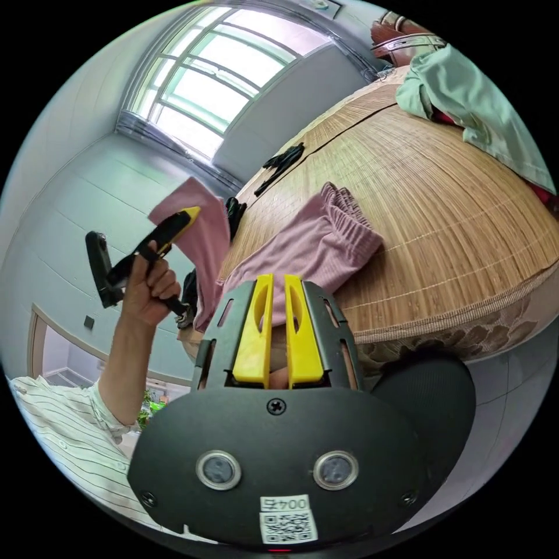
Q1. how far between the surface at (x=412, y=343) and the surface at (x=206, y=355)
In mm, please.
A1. 190 mm.

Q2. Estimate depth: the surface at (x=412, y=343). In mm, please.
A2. 131 mm.

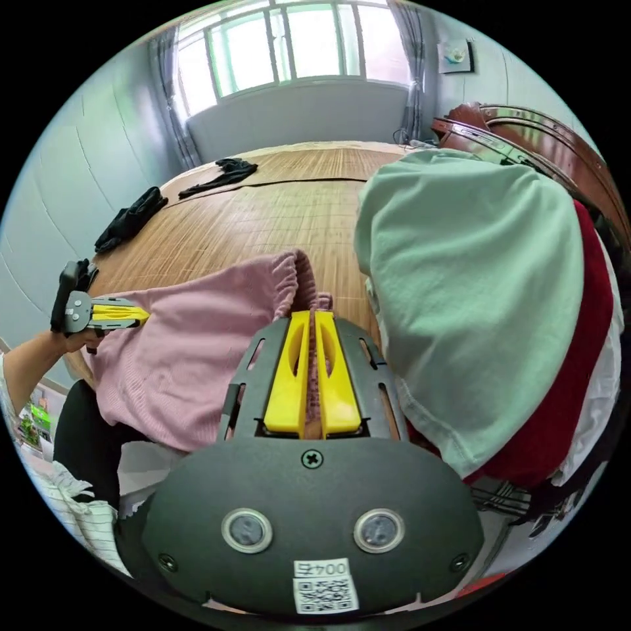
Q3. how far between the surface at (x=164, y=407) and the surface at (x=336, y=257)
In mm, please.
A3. 351 mm.

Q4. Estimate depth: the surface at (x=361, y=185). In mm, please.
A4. 462 mm.

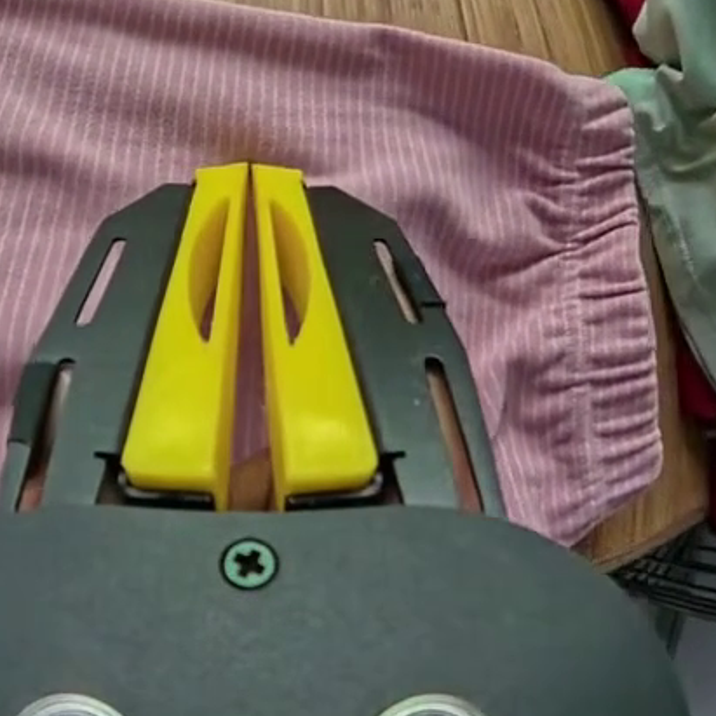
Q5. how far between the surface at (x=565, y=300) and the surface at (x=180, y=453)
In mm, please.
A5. 168 mm.

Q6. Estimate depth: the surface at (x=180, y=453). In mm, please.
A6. 66 mm.

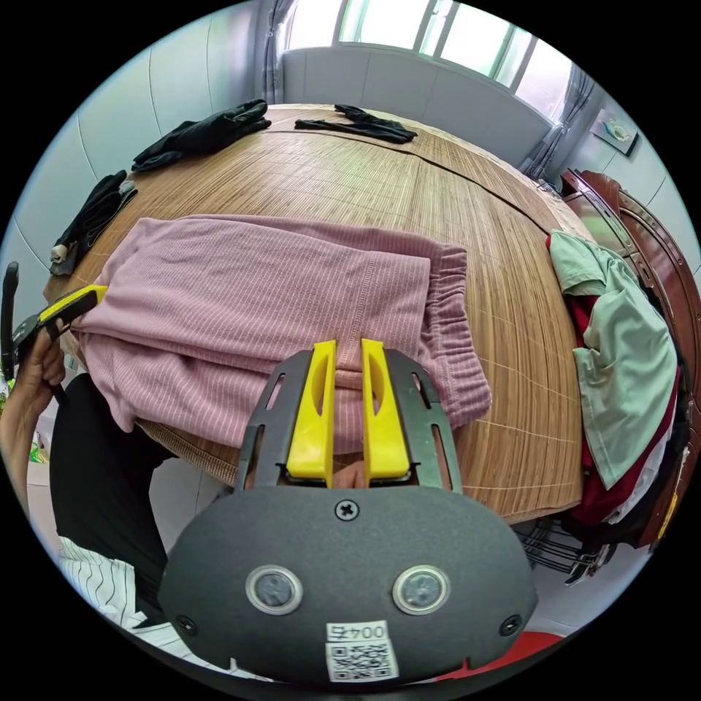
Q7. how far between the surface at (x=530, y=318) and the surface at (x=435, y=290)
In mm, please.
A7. 202 mm.

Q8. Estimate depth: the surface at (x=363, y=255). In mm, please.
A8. 186 mm.

